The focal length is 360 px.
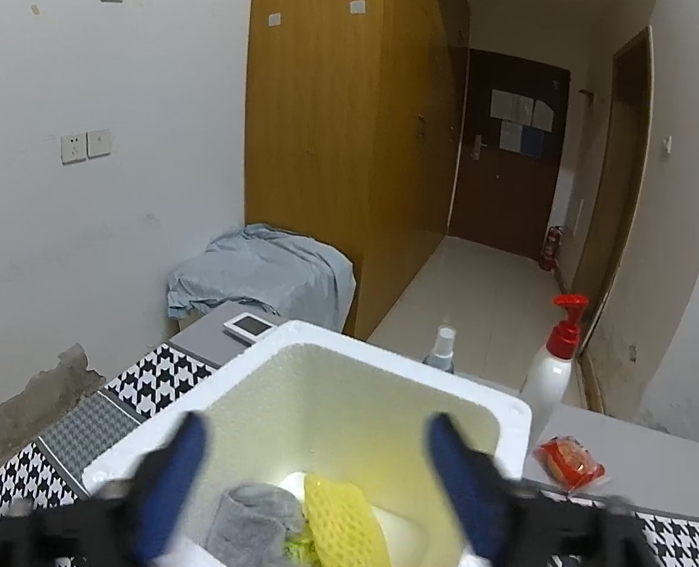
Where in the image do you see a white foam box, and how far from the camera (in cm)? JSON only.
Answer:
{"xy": [315, 380], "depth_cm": 23.6}

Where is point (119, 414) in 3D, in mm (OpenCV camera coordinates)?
(-264, 147, 333)

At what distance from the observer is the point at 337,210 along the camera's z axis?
143.0 centimetres

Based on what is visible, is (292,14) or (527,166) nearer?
(292,14)

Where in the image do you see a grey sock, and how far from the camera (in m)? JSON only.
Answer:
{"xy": [256, 527], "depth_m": 0.192}

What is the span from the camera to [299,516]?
0.209m

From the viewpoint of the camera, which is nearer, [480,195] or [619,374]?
[619,374]

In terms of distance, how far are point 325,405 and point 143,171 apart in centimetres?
113.8

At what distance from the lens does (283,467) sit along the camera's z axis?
10.16 inches

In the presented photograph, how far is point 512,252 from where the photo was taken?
3.577 metres

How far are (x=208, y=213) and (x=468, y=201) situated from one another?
2.929m

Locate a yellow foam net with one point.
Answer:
[350, 544]

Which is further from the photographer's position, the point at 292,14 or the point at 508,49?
the point at 508,49

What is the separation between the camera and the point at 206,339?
1.599ft

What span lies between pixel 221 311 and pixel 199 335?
0.073m

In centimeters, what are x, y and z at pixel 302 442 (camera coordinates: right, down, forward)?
(-3.5, 12.3, 26.0)

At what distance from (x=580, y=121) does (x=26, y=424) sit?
14.457ft

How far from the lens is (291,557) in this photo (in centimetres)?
17.8

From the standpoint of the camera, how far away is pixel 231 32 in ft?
3.812

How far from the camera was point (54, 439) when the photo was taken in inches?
10.70
